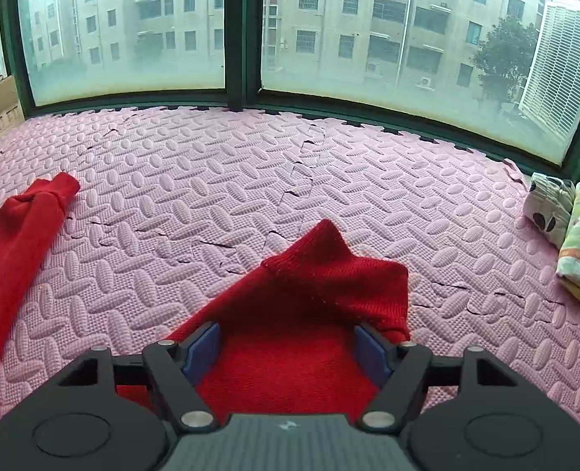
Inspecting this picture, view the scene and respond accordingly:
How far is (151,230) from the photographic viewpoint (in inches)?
9.19

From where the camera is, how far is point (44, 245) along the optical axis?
0.199 metres

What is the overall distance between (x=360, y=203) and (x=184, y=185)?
0.540ft

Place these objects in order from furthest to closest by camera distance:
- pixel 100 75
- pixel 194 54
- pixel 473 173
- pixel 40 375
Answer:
1. pixel 100 75
2. pixel 194 54
3. pixel 473 173
4. pixel 40 375

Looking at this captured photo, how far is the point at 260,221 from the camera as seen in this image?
24.3 cm

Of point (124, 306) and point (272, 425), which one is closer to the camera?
point (272, 425)

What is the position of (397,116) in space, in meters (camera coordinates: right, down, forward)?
(0.167, -0.187, 0.438)

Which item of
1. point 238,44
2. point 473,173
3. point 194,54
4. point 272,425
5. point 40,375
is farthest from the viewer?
point 194,54

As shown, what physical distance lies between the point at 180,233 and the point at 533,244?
334 millimetres

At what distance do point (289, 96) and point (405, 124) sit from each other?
0.186 meters

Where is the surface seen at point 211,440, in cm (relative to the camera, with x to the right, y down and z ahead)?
(-1.5, 3.7, 4.6)

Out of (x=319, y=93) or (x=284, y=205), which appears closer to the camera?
(x=284, y=205)

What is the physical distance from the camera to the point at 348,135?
1.247 ft

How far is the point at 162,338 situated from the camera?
0.162 m

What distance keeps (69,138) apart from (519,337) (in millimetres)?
600

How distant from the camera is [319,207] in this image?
10.31 inches

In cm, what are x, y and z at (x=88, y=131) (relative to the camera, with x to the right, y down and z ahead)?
(-31.8, -17.1, 39.4)

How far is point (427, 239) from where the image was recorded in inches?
9.38

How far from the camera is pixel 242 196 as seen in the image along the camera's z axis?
26.9cm

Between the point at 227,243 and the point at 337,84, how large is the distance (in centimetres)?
34.6

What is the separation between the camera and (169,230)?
233 mm

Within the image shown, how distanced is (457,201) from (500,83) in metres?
0.271

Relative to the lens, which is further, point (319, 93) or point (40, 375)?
point (319, 93)
